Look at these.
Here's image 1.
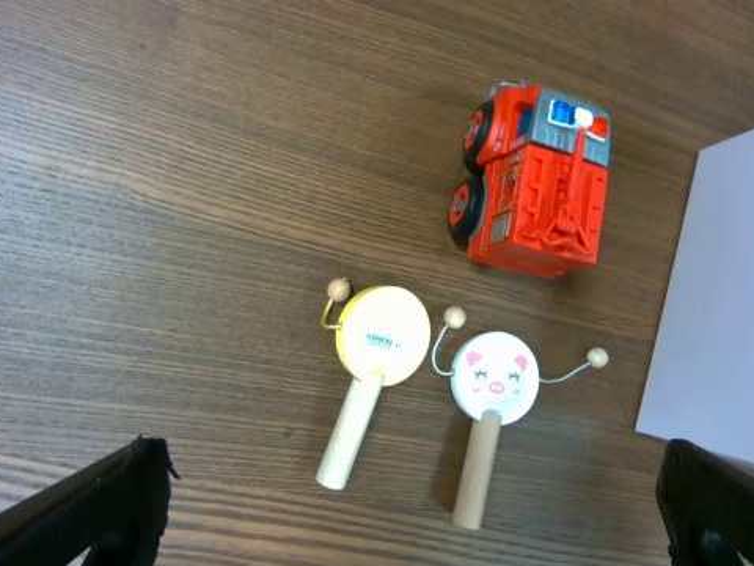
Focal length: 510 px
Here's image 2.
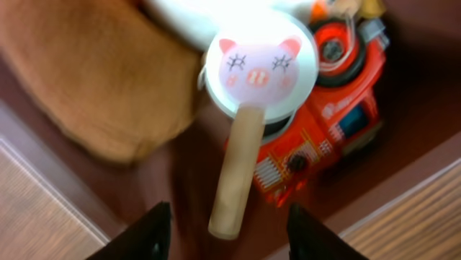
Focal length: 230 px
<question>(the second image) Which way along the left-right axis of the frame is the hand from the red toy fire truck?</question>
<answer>Left</answer>
